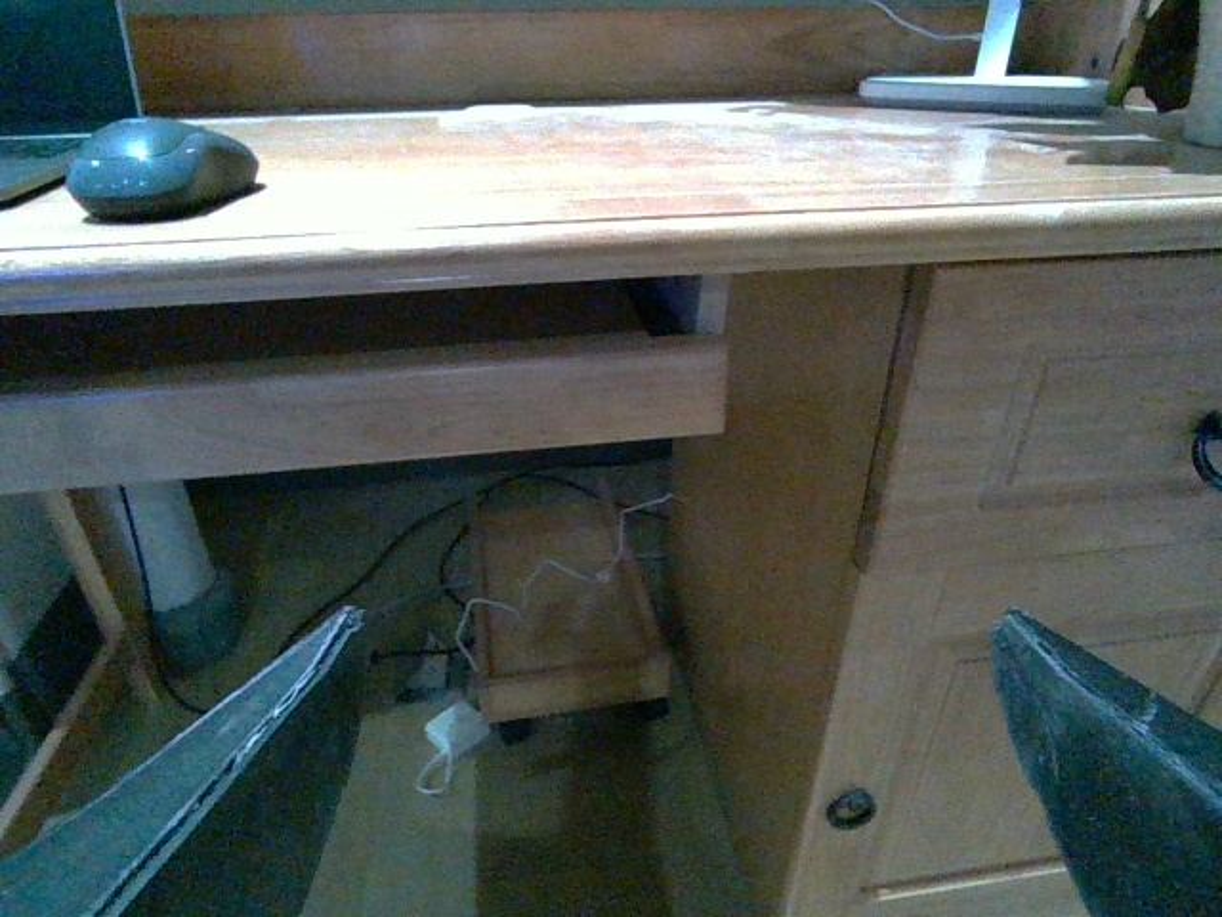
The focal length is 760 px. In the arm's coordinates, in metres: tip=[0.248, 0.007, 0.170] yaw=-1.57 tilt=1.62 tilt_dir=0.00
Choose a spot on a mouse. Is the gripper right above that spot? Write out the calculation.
Mouse: pixel (159, 169)
Where the gripper would land: (670, 695)
Offset right in the image ≈ -0.200 m
Offset up in the image ≈ 0.265 m
Image right, in the arm's axes = (cos(yaw), sin(yaw)) = (cos(-1.57), sin(-1.57)) = (0.001, -1.000)
Image up, in the arm's axes = (-sin(yaw), cos(yaw)) = (1.000, 0.001)
Move = offset right × image right + offset up × image up = -0.200 × (0.001, -1.000) + 0.265 × (1.000, 0.001) = (0.265, 0.200) m
New position = tip + move = (0.248, 0.007) + (0.265, 0.200) = (0.513, 0.207) m
Length of the move = √(0.265² + 0.200²) = 0.332 m
Lined up (within 0.02 m)? 0.332 ≥ 0.02, so no
